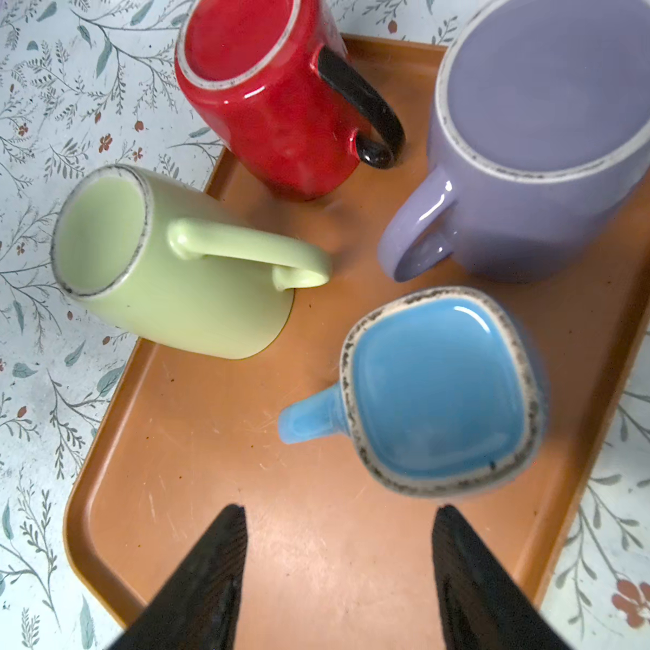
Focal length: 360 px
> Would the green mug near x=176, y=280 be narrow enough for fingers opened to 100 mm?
yes
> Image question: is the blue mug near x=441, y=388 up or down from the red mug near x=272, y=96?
down
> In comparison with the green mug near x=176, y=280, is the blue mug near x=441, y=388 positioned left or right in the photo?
right
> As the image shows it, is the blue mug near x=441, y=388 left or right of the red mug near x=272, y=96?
right
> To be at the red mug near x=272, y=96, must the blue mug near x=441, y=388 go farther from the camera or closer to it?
farther
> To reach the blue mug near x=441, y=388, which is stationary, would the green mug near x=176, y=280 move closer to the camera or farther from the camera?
closer
